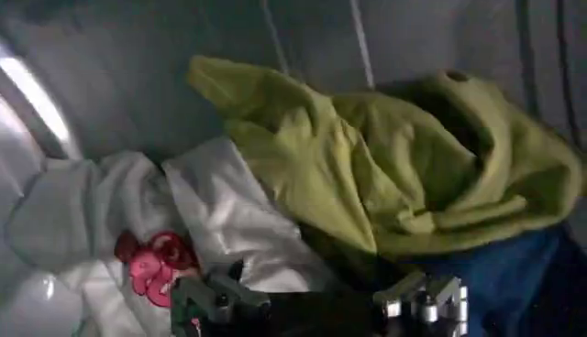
Operator: Give the depth of the point at (353,106) relative to the camera.
Robot: 31.8 cm.
Operator: How far is the point at (353,106) located from the point at (415,76)?
Robot: 7.0 cm.
Operator: Guess how far the point at (415,76) is from the lens.
Robot: 31.1 cm.
